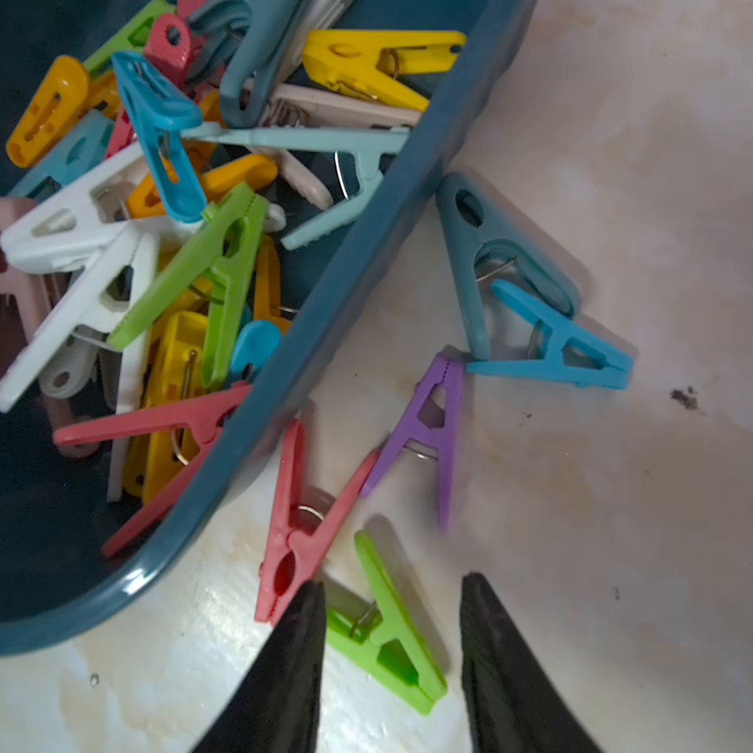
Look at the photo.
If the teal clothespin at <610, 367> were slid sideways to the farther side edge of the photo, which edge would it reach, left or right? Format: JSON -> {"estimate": "left"}
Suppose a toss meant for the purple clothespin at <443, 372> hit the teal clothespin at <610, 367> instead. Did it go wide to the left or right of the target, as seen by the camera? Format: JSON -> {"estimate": "right"}
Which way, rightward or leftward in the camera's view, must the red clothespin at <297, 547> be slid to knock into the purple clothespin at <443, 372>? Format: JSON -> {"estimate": "rightward"}
